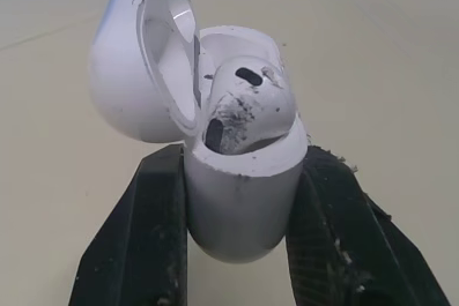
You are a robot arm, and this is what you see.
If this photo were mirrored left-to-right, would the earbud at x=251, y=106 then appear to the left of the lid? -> Yes
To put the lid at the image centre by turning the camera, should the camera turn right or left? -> Left
